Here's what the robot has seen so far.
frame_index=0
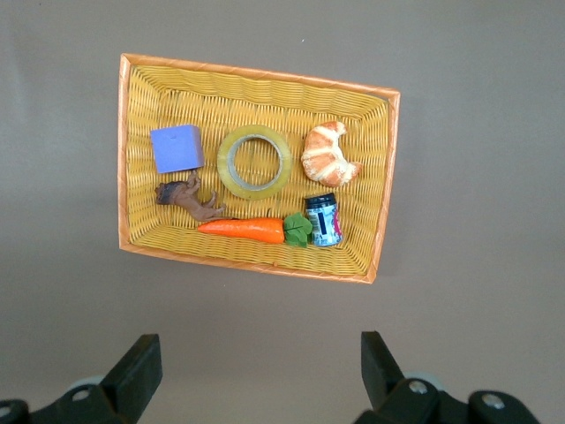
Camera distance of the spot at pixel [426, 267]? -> It's 56.6 centimeters away.
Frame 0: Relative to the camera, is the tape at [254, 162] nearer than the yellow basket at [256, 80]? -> No
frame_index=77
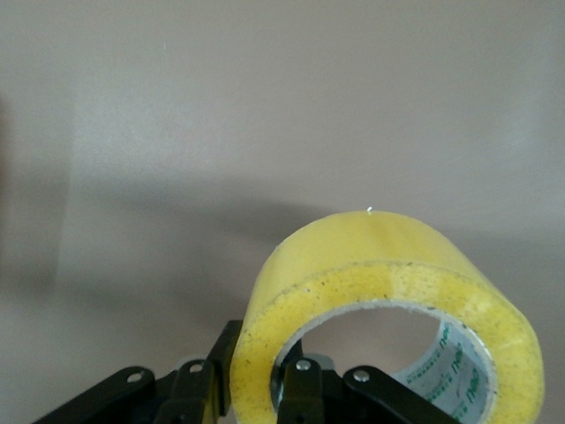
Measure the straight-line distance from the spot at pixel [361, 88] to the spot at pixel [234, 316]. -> Best guess: 21.1 centimeters.
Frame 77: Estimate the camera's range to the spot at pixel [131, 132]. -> Depth: 30.0 centimeters.
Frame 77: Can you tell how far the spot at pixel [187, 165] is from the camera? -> Maybe 29.3 centimeters.
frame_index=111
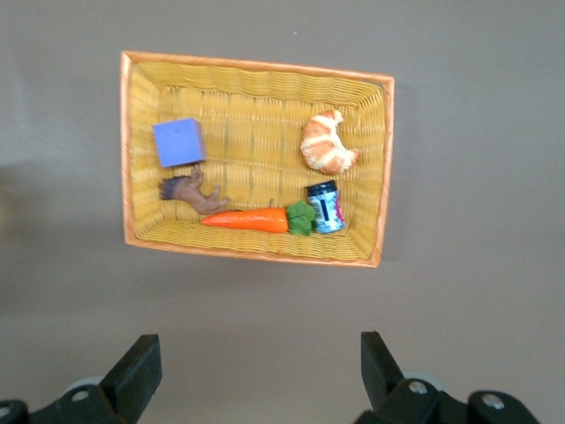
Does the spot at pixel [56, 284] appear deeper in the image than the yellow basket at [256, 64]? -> Yes
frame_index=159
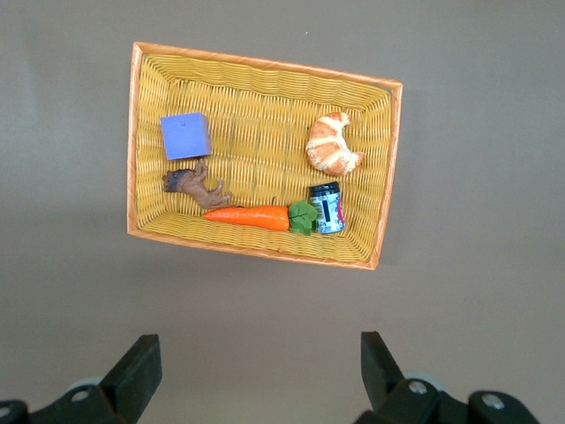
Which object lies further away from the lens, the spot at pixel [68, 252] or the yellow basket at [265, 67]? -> The spot at pixel [68, 252], by depth.
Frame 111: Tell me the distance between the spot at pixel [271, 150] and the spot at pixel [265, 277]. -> approx 21.3 centimeters
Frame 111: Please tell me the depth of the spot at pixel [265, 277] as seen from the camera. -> It's roughly 58.1 centimeters from the lens.
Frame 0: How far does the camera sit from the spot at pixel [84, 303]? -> 58.8 centimeters.
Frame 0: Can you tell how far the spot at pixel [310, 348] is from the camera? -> Estimated at 59.1 centimeters.
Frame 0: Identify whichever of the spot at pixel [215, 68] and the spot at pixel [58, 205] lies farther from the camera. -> The spot at pixel [58, 205] is the farther one.
